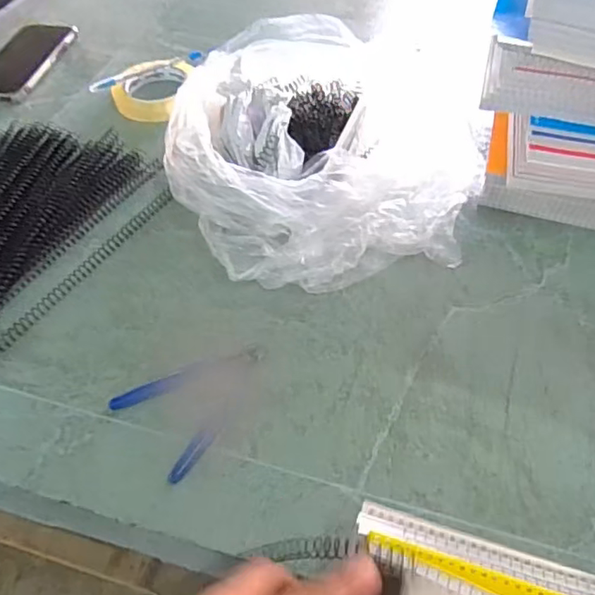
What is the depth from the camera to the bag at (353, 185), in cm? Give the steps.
Edges: (163, 152), (486, 152)
Physical span parallel to the image plane ≈ 33.4 cm
Apparent span = 486 - 163 = 323 px
Focal length ≈ 560 px
Distance from the camera = focal length · physical span / apparent span = 560 · 33.4 / 323 = 57.9 cm
